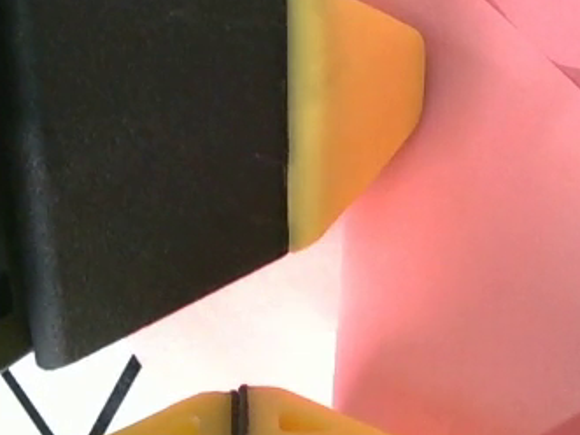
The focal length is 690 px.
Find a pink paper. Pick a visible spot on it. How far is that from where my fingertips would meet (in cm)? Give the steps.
Where the fingertips would meet: pixel (240, 429), depth ≈ 9.3 cm
Pink paper: pixel (531, 258), depth ≈ 10.5 cm
Ahead = object depth − fingertip depth = 10.5 − 9.3 = 1.2 cm
Right of the fingertips ≈ 4.5 cm
Down from the fingertips ≈ -2.2 cm
Distance = √(ahead² + right² + down²) = √(1.2² + 4.5² + (-2.2)²) = 5.2 cm
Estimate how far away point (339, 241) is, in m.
0.12
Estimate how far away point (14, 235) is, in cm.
8.2
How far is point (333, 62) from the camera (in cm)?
8.6
